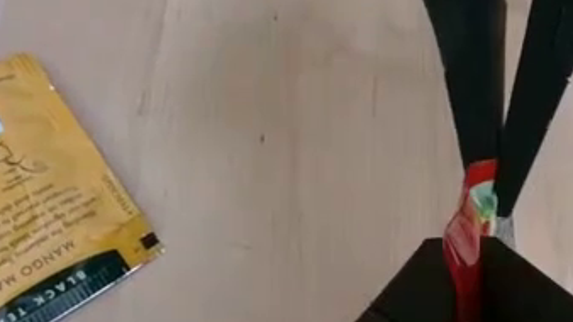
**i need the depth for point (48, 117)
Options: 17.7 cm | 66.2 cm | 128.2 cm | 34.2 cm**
17.7 cm

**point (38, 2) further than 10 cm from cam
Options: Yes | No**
Yes

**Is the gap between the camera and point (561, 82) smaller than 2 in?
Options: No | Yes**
No

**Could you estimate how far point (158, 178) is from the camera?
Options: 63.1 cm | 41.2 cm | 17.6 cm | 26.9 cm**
17.6 cm

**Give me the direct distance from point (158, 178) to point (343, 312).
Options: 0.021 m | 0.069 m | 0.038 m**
0.069 m

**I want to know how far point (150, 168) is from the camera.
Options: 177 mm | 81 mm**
177 mm

